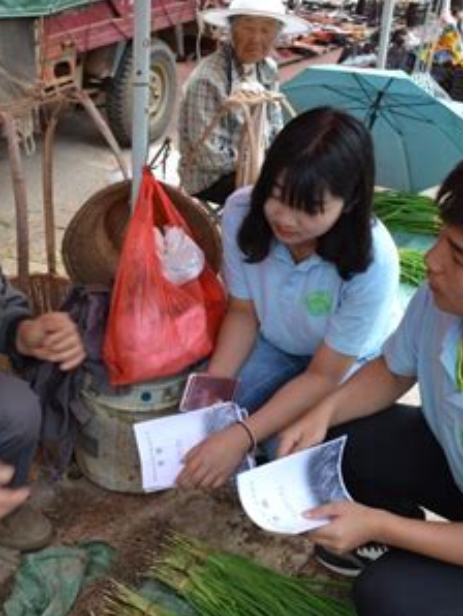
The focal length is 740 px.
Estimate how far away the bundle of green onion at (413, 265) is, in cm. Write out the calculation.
Edge pixels: (412, 248), (412, 287)
Physical size ≈ 18.5 cm
Size in pixels = 287 - 248 = 39 px
Depth = focal length × physical size / size in pixels = 740 × 18.5 / 39 = 351.0 cm
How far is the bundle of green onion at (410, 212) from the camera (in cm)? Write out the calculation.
Edge pixels: (374, 208), (438, 217)
Physical size ≈ 34.8 cm
Size in pixels = √((438 - 374)² + (217 - 208)²) = 65 px
Depth = focal length × physical size / size in pixels = 740 × 34.8 / 65 = 396.2 cm
